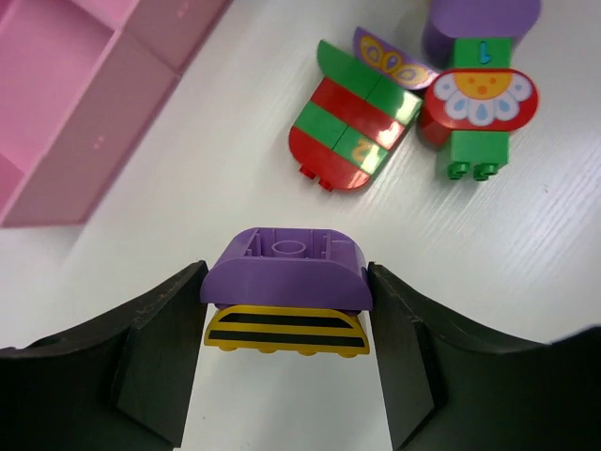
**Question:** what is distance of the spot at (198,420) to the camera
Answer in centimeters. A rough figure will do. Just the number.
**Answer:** 29

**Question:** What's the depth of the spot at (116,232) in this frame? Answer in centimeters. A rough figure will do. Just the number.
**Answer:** 30

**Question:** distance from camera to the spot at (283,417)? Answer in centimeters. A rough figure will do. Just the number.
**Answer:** 28

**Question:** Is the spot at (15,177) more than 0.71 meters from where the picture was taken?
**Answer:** no

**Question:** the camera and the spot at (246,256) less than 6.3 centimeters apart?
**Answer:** no

